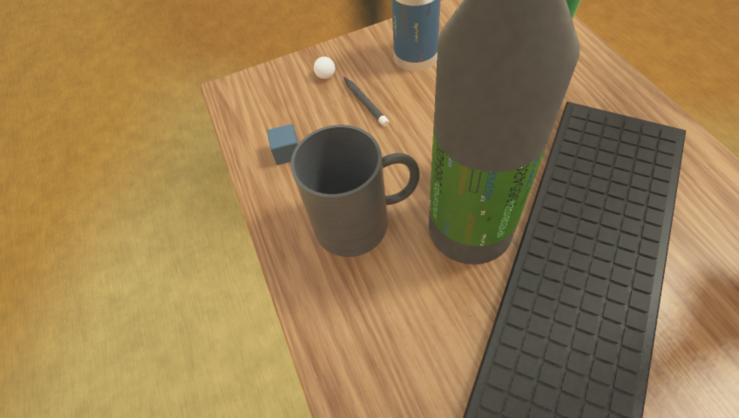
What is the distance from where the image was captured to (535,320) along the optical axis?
0.420 m

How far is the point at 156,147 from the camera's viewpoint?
1811mm

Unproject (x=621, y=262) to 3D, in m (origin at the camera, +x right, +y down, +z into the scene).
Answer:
(0.237, 0.050, 0.443)

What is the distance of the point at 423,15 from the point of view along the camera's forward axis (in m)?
0.555

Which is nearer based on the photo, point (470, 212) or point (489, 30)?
point (489, 30)

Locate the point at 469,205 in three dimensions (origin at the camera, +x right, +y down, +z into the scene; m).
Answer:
(0.082, -0.002, 0.385)

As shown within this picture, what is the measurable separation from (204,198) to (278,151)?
1219 millimetres

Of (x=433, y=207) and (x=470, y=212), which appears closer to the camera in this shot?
(x=470, y=212)

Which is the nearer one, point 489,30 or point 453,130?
point 489,30

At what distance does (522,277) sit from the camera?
0.443 metres

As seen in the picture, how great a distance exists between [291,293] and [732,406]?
0.393 meters

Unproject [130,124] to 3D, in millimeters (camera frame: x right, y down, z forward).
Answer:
(-960, -337, 1888)

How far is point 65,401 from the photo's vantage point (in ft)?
4.346

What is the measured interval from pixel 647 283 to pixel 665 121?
0.227m

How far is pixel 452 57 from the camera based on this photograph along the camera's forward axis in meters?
0.287

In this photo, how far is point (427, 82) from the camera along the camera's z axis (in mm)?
614

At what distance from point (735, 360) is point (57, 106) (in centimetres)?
233.2

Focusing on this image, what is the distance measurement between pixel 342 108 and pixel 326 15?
1.746 m

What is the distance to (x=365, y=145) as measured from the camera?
44.3cm

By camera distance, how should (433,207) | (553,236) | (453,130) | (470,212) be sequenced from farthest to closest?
(553,236) > (433,207) > (470,212) > (453,130)

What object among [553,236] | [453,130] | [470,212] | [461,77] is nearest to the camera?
[461,77]

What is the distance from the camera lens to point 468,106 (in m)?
0.298

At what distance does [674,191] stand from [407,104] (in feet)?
1.014
